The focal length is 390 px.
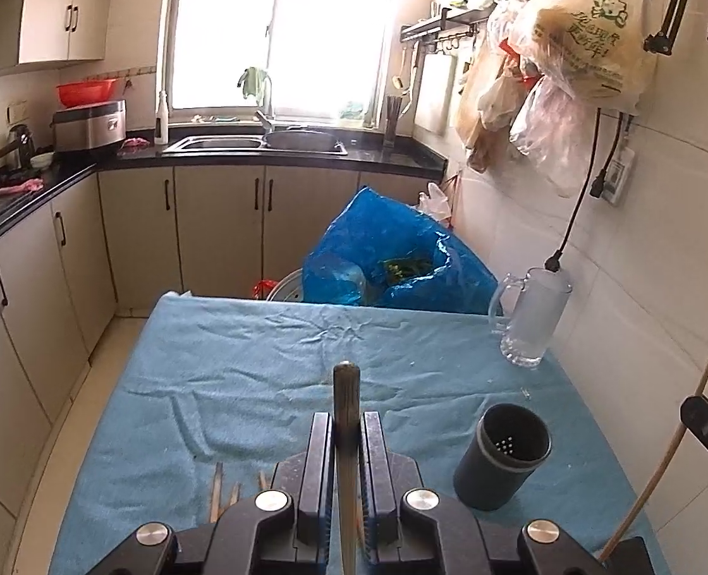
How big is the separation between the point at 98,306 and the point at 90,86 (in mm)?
1063

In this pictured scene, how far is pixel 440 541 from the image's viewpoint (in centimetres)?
6.2

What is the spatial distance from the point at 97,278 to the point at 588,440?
176.0 cm

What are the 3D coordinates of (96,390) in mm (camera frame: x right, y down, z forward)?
(-1031, 390, 1263)

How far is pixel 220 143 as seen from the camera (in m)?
1.604

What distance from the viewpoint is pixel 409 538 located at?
2.66 inches

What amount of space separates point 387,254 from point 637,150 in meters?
0.627

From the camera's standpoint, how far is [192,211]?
1.472 metres

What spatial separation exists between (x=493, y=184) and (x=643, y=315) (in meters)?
0.681

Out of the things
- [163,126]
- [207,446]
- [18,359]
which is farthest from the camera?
[163,126]

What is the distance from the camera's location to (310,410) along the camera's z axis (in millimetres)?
467

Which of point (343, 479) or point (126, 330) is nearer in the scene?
point (343, 479)

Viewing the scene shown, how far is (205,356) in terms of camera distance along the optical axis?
51.9 cm

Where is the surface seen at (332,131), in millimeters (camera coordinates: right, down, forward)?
(-105, -804, 1885)

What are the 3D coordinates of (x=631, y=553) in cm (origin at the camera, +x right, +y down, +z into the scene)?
(33.7, 30.5, 28.9)

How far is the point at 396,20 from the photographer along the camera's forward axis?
5.396 feet

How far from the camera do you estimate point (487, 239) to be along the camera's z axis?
114.9 centimetres

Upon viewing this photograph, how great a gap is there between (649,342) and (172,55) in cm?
228.4

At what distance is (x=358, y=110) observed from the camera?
1929 millimetres

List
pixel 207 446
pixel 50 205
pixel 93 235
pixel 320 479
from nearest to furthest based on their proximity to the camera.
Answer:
pixel 320 479 → pixel 207 446 → pixel 50 205 → pixel 93 235

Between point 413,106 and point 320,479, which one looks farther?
point 413,106

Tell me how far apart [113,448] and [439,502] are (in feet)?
1.408

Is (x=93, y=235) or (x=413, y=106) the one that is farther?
(x=413, y=106)
